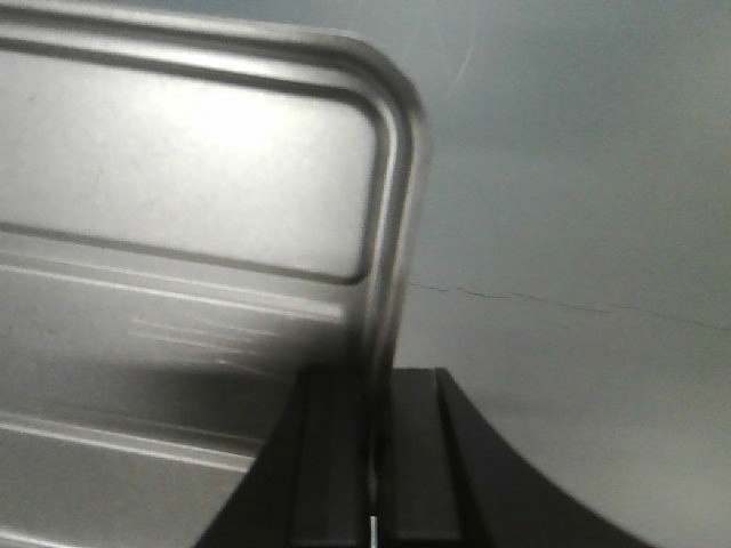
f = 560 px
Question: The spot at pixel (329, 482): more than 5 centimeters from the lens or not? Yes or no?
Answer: yes

